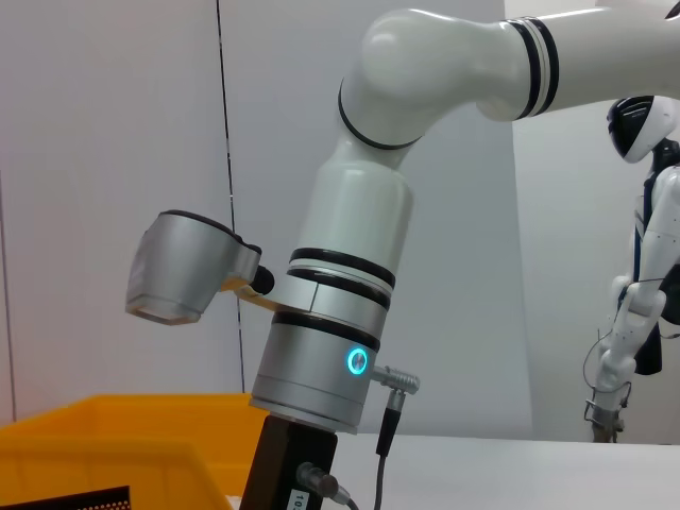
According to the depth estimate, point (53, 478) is 477 mm from the camera.
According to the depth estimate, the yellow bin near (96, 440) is 461 mm from the camera.
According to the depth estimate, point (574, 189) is 2331 mm from the camera.
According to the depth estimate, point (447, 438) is 817 mm from the camera.
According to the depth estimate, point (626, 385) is 1831 mm from the camera.
